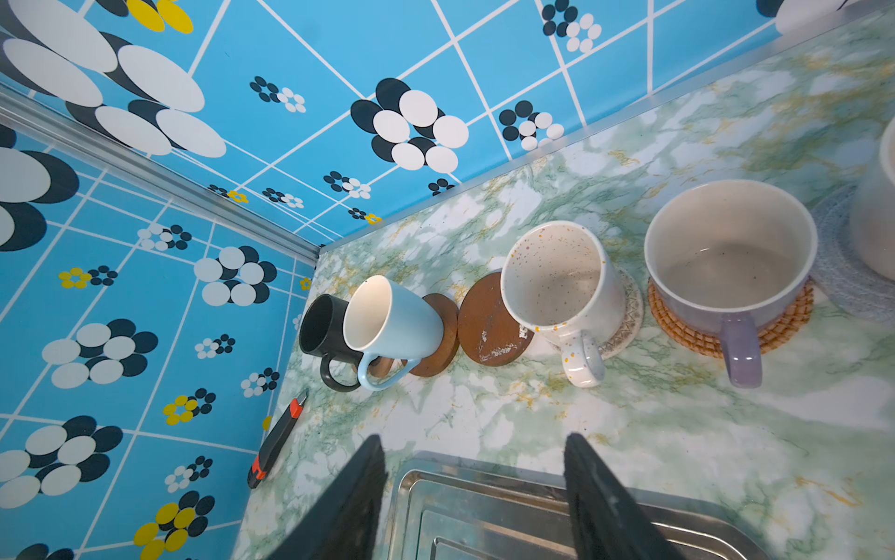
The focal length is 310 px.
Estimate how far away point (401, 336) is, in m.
0.353
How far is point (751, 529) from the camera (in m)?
0.208
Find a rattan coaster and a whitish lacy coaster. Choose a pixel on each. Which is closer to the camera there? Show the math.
Rattan coaster: pixel (775, 335), depth ≈ 23.4 cm
Whitish lacy coaster: pixel (632, 321), depth ≈ 29.2 cm
Comparison: 23.4 < 29.2
Closer: rattan coaster
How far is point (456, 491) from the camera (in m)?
0.337
